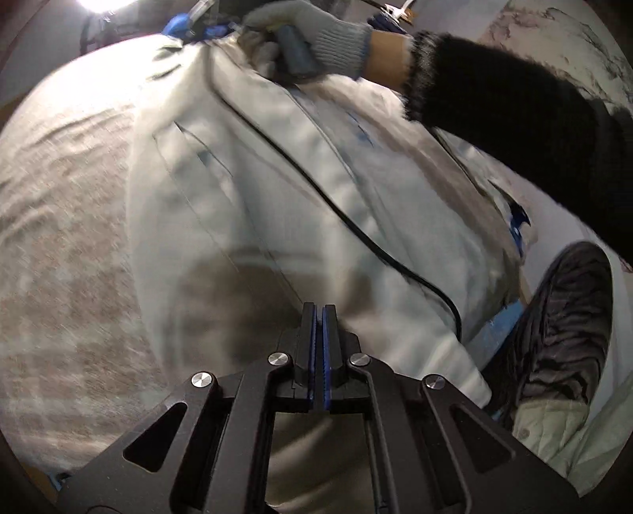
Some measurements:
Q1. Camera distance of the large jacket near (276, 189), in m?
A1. About 0.161 metres from the camera.

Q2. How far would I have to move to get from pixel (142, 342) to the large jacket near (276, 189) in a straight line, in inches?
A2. I'd say 5.0 inches.

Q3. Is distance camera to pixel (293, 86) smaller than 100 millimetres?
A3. no

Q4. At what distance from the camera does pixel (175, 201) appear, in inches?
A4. 5.1 inches.

